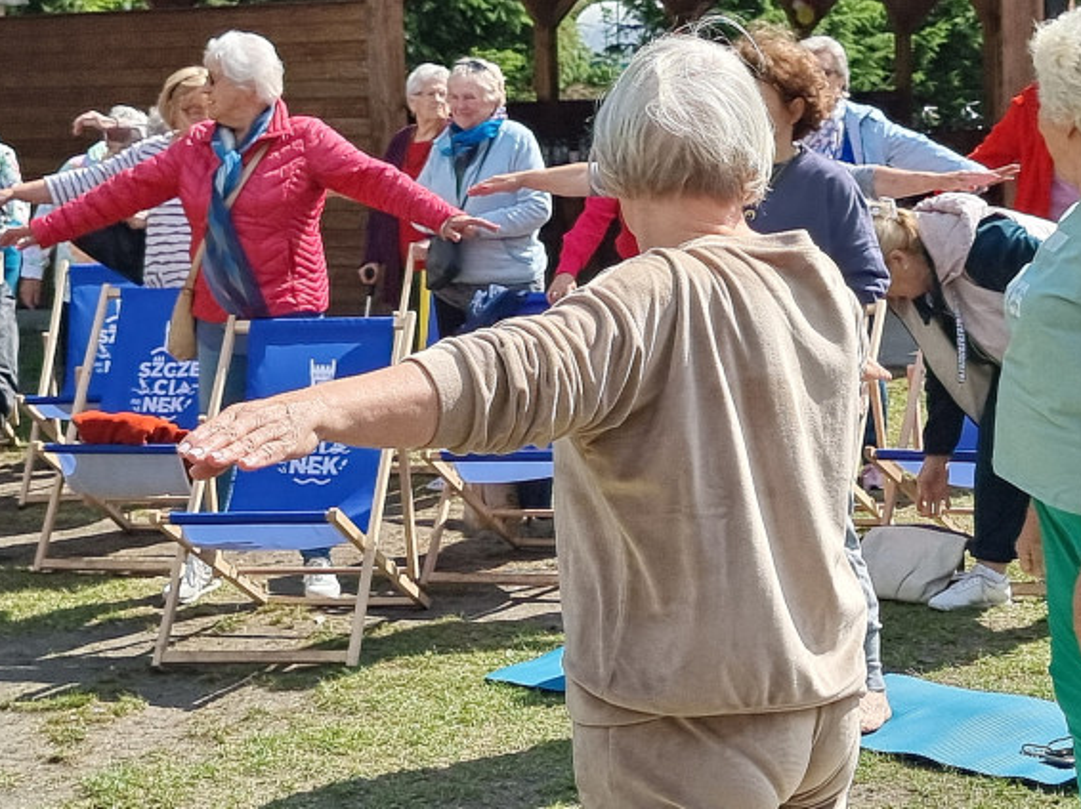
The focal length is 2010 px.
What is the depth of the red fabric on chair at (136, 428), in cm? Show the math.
Edge pixels: (73, 427), (186, 429)
Physical size: about 35.0 cm
Apparent size = sqrt((186 - 73)^2 + (429 - 427)^2) = 113 px
Depth = focal length * physical size / apparent size = 2010 * 35.0 / 113 = 622.6 cm
